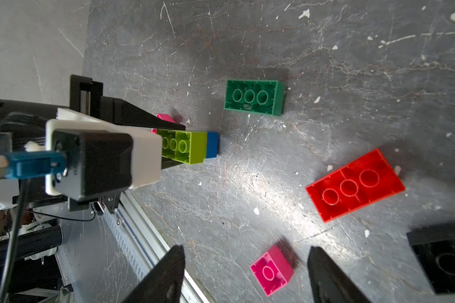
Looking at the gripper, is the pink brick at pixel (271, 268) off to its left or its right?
right
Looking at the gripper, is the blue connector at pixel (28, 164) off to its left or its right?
left
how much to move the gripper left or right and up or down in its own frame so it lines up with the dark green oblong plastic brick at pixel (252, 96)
right by 2 millimeters / up by 38 millimeters
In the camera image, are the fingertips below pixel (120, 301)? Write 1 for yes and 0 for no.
0
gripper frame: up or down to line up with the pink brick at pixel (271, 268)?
down
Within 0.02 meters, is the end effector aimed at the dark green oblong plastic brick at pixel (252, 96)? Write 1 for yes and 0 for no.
0
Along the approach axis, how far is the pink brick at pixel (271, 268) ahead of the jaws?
~63 millimeters
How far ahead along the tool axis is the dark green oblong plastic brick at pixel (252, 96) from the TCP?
~151 millimeters
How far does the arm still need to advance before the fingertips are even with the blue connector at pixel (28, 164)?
~9 millimeters
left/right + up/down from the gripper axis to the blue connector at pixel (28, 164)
left by 99 millimeters / up by 43 millimeters
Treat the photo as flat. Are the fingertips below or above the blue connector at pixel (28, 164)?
below
